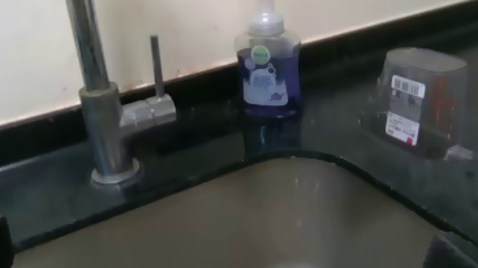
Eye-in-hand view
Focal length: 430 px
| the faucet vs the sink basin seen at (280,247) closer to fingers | The faucet |
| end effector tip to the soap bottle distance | 43.3 centimetres |
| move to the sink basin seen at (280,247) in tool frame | Right by 6.9 centimetres, then down by 31.7 centimetres, then forward by 28.9 centimetres |
